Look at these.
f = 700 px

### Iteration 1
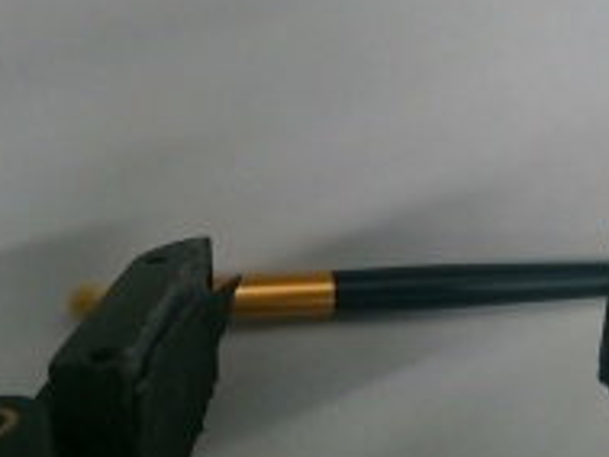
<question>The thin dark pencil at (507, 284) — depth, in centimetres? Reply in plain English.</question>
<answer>Somewhere near 13.7 cm.</answer>
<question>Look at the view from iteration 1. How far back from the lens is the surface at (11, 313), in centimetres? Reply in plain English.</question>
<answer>Estimated at 12.7 cm.</answer>

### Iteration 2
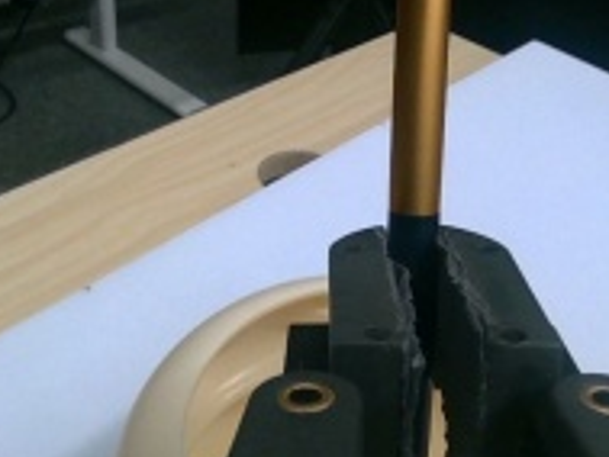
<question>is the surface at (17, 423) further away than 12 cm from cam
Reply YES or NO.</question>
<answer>YES.</answer>
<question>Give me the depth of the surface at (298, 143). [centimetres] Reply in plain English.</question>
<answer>About 41.9 cm.</answer>
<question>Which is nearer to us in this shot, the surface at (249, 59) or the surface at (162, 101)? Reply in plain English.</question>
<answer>The nearer one is the surface at (162, 101).</answer>
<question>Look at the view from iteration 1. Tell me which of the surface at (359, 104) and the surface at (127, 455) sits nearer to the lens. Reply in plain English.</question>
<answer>Closer: the surface at (127, 455)</answer>
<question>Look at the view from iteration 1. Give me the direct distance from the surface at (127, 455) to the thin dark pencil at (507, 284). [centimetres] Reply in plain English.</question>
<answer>9.0 cm or so.</answer>

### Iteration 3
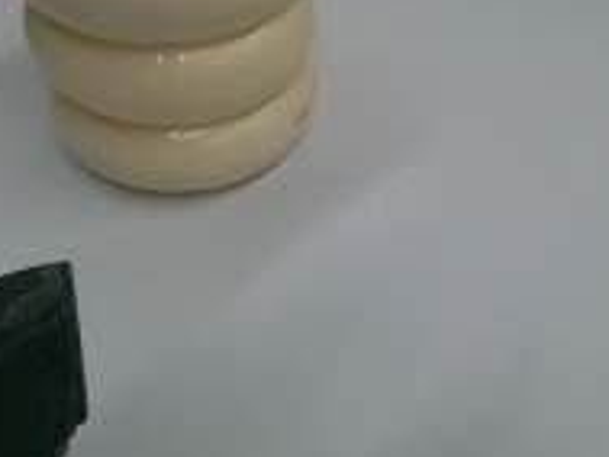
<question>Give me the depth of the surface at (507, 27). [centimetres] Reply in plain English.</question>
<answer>It's about 35.7 cm away.</answer>
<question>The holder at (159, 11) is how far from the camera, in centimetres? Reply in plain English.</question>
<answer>It's roughly 20.9 cm from the lens.</answer>
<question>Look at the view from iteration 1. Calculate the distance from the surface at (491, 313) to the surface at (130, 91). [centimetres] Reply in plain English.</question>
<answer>8.2 cm</answer>
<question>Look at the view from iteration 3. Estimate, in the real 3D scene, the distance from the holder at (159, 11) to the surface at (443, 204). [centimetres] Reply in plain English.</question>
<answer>Approximately 12.9 cm.</answer>
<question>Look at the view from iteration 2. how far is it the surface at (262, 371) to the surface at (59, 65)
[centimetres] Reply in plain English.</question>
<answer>I get 179.3 cm.</answer>
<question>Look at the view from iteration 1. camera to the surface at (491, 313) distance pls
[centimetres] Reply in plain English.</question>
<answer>Around 13.9 cm.</answer>
